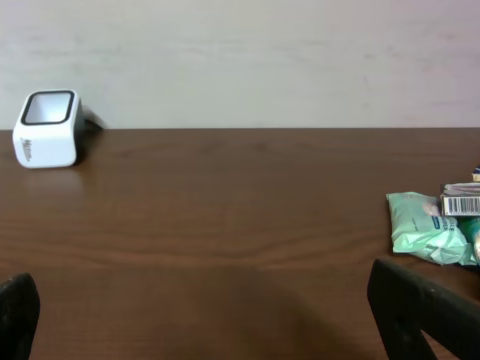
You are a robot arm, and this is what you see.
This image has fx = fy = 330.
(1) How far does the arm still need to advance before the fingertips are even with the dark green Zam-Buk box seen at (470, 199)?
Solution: Roughly 21.7 cm.
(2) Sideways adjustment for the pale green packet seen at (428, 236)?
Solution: Right 22.7 cm.
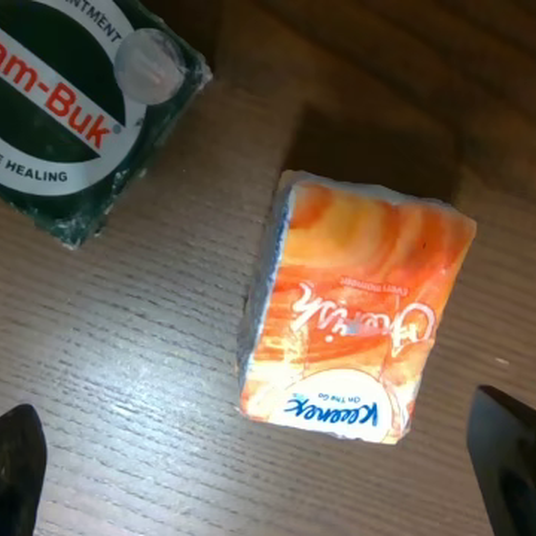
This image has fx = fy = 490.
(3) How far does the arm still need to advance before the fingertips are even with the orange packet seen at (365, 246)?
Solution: Roughly 4.6 cm.
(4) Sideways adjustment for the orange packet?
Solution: Right 3.2 cm.
